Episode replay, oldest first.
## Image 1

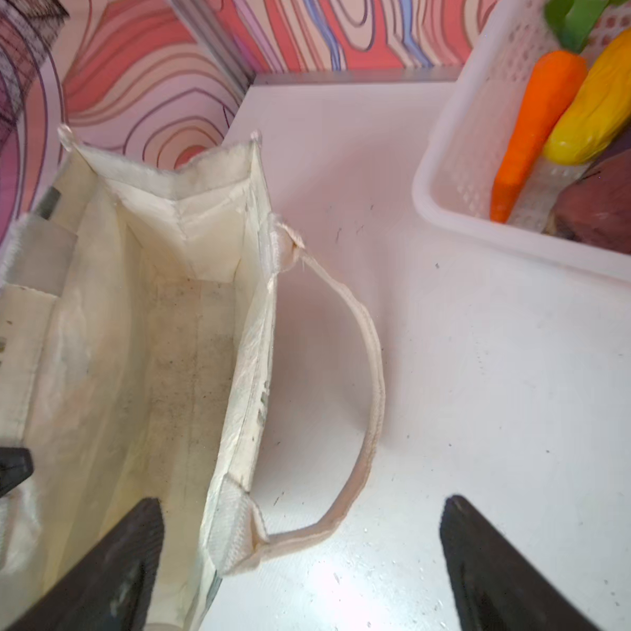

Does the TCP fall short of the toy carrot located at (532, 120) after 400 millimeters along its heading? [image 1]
No
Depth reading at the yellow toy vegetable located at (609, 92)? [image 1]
The camera sees the yellow toy vegetable located at (609, 92) at a depth of 276 millimeters.
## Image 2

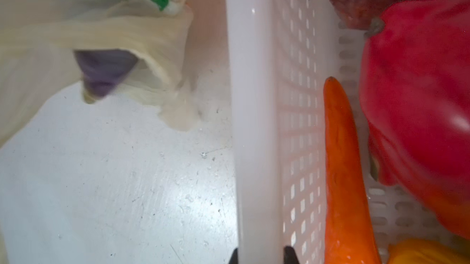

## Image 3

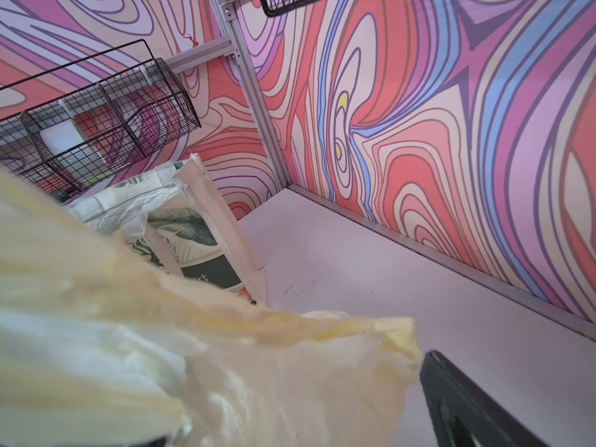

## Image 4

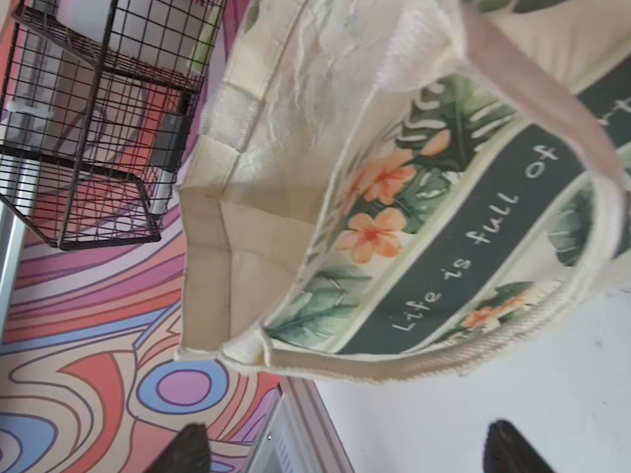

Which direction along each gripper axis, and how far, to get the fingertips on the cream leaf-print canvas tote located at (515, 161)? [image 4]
Expressed in the hand's own frame, the displacement to the cream leaf-print canvas tote located at (515, 161) is 90 millimeters right, 12 millimeters up and 137 millimeters forward.
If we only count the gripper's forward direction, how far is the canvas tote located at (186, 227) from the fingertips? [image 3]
The canvas tote located at (186, 227) lies ahead of the gripper tips, along the gripper axis, by 241 millimeters.
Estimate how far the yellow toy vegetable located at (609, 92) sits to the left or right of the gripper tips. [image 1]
Measured left/right from the fingertips, the yellow toy vegetable located at (609, 92) sits 245 millimeters right.
